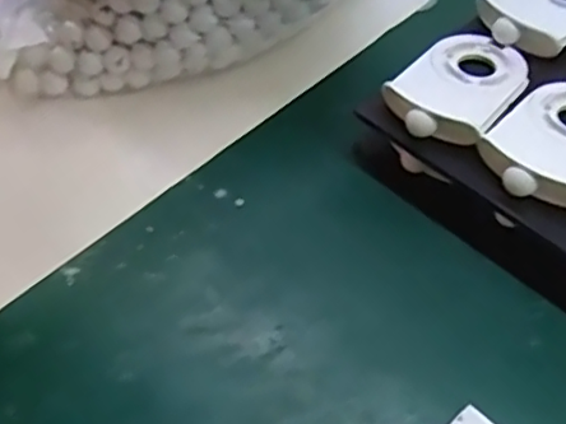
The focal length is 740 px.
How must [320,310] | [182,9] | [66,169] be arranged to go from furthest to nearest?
[66,169]
[182,9]
[320,310]

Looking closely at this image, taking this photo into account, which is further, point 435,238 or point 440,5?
point 440,5

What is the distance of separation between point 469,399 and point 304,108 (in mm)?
209

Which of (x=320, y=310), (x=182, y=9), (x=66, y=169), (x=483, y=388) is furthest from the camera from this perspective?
(x=66, y=169)

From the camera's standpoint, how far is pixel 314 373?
1.140ft

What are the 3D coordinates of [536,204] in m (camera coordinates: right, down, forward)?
(0.123, -0.004, 0.360)

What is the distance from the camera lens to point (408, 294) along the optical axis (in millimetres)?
370

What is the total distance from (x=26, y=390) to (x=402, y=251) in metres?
0.197

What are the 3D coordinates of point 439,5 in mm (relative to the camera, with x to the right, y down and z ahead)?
(111, -147, 523)

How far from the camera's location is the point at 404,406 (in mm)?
334

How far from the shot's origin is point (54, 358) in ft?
1.187

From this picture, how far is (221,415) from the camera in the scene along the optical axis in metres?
0.339

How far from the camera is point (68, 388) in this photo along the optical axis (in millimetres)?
354

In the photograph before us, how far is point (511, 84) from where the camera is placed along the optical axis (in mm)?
403

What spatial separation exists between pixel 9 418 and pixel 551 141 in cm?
29.6

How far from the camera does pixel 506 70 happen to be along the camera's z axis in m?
0.412

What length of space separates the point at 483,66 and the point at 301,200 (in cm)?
12.9

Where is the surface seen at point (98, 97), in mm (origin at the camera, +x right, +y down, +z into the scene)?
(-118, -74, 475)

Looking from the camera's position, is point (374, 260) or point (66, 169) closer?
point (374, 260)

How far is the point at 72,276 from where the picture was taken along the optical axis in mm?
388

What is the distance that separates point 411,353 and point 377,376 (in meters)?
0.020
